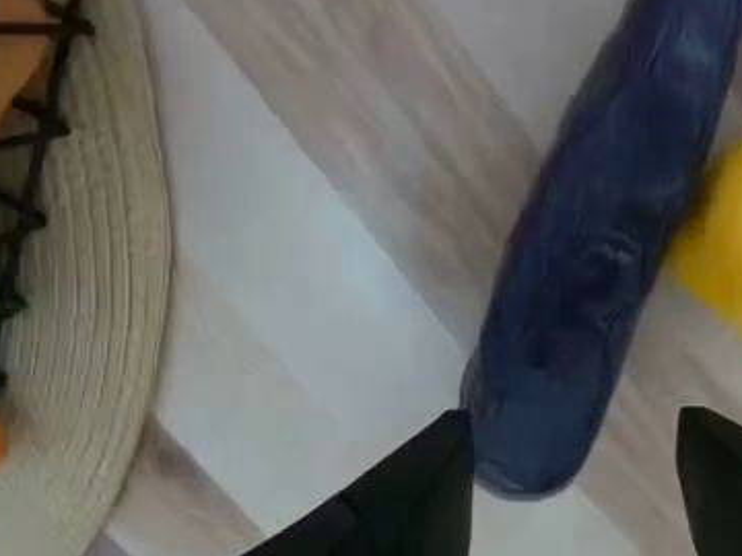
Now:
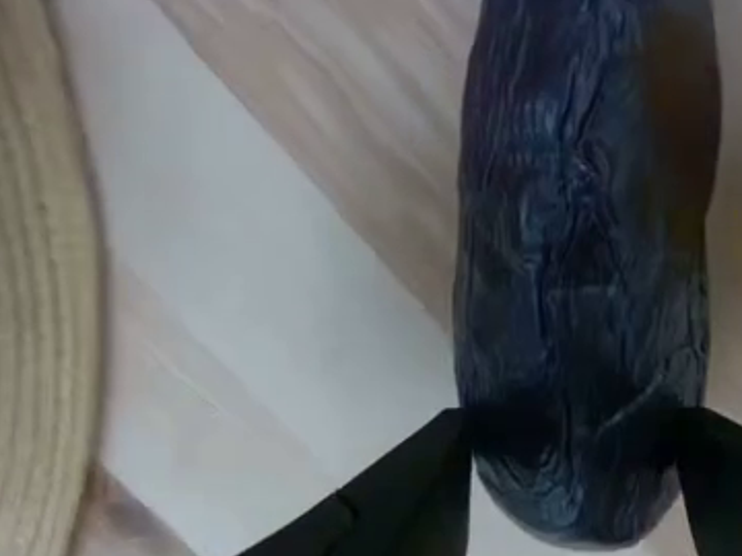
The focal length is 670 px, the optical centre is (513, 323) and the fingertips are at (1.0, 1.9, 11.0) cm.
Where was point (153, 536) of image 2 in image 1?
[191, 478]
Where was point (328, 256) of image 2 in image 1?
[356, 263]
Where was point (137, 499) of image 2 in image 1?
[181, 446]
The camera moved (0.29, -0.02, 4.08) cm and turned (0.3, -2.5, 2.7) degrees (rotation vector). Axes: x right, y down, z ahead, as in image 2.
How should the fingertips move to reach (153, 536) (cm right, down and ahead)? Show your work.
Match in image 1: (191, 478)
Lens distortion: small
Without the rotation = (191, 478) rotated by (-0.3, 2.5, -2.7) degrees = (233, 493)
Parallax in x = 233 − 153 = 80 px
Pixels from centre = 233 − 513 = -280 px
Depth = (focal length × move right − pixels from centre × move ahead) / parallax = (670 × 0.29 − (-280) × 4.08) / 80 = (194.3 − (-1142.4)) / 80 = 1336.7 / 80 = 16.7 cm
Right of the camera = (x − centre x) × depth / focal length = (153 − 513) × 16.7 / 670 = -9.0 cm
Down from the camera = (y − centre y) × depth / focal length = (536 − 323) × 16.7 / 670 = 5.3 cm
Offset = (right, down, depth) − fingertips = (-9.0, 5.3, 16.7) − (1.0, 1.9, 11.0) = (-10.0, 3.4, 5.7) cm
If I closed now, would that point be between the fingertips? no
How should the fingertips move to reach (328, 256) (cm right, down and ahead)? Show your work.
Match in image 1: (356, 263)
Lens distortion: small
Without the rotation = (356, 263) rotated by (-0.3, 2.5, -2.7) degrees = (384, 274)
Parallax in x = 384 − 328 = 56 px
Pixels from centre = 384 − 513 = -129 px
Depth = (focal length × move right − pixels from centre × move ahead) / parallax = (670 × 0.29 − (-129) × 4.08) / 56 = (194.3 − (-526.32)) / 56 = 720.62 / 56 = 12.9 cm
Right of the camera = (x − centre x) × depth / focal length = (328 − 513) × 12.9 / 670 = -3.6 cm
Down from the camera = (y − centre y) × depth / focal length = (256 − 323) × 12.9 / 670 = -1.3 cm
Offset = (right, down, depth) − fingertips = (-3.6, -1.3, 12.9) − (1.0, 1.9, 11.0) = (-4.6, -3.2, 1.9) cm
If I closed now, would that point be between the fingertips? no
